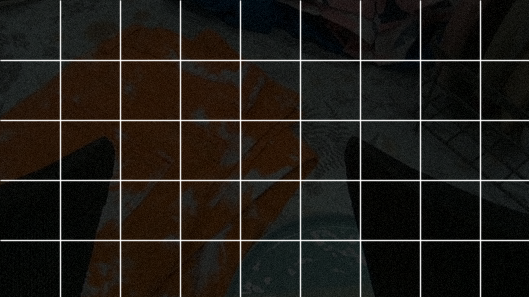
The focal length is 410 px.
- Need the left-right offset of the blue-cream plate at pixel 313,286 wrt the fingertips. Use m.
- 0.070m right
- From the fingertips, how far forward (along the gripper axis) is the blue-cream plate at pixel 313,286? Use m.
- ~0.013m
